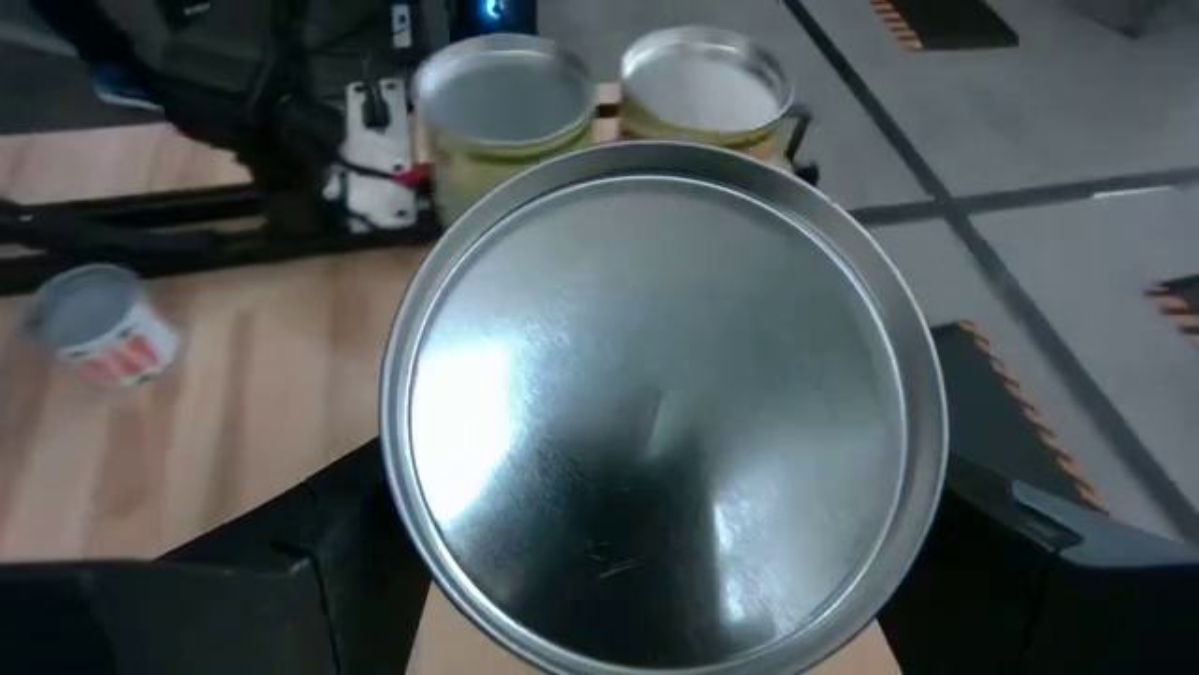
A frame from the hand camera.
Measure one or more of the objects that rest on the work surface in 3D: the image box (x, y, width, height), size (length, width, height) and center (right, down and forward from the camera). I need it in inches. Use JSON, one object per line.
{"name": "small white red can", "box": [24, 264, 156, 124], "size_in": [2.6, 2.4, 2.3], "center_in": [-12.8, -0.1, 15.8]}

